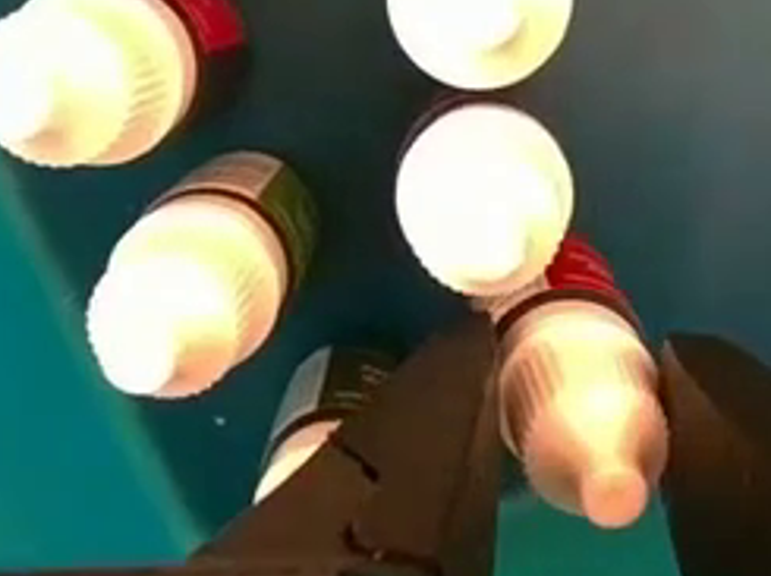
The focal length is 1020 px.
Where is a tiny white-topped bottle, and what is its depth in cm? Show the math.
Position in the image: (483, 174)
Opposite edges: (484, 102), (484, 294)
Size in the image = 294 − 102 = 192 px
Real size ≈ 1.9 cm
Distance = focal length × real size / size in the image = 1020 × 1.9 / 192 = 10.1 cm
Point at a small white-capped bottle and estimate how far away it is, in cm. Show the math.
Position in the image: (212, 256)
Opposite edges: (141, 217), (263, 339)
Size in the image = √((263 − 141)² + (339 − 217)²) = 173 px
Real size ≈ 1.7 cm
Distance = focal length × real size / size in the image = 1020 × 1.7 / 173 = 10.0 cm
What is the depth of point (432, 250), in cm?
9.5
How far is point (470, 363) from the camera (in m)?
0.091
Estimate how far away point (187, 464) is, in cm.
14.1
